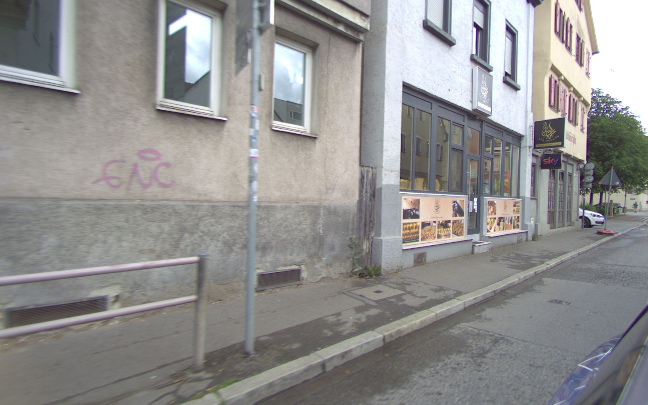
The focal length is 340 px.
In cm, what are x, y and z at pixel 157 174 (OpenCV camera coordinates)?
(-185, -27, 382)

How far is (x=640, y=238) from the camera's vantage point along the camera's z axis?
13936 millimetres

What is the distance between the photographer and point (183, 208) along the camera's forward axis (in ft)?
13.0

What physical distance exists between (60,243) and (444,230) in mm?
7280

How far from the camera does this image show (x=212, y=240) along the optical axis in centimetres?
419

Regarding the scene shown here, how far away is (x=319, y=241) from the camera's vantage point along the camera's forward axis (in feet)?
17.6

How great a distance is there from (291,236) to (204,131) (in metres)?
1.91

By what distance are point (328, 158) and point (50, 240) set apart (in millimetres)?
3682

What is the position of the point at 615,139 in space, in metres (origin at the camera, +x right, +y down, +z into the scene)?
(25.38, -4.85, 28.74)

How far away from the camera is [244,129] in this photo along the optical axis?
4511mm

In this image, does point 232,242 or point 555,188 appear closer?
point 232,242

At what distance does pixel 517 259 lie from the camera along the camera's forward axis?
803cm

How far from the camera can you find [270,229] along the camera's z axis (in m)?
4.78

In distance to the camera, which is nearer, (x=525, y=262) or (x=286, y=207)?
(x=286, y=207)

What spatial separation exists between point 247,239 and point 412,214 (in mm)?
3885

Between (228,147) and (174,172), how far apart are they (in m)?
0.76

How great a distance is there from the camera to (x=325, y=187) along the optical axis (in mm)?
5425

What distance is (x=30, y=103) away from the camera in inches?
121

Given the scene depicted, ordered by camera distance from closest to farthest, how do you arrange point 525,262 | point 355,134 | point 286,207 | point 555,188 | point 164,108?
point 164,108 < point 286,207 < point 355,134 < point 525,262 < point 555,188

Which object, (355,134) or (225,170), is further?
(355,134)

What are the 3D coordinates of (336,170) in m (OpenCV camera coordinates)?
(0.28, -0.45, 5.61)

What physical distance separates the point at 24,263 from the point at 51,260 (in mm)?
190

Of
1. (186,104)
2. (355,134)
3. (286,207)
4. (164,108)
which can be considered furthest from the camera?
(355,134)
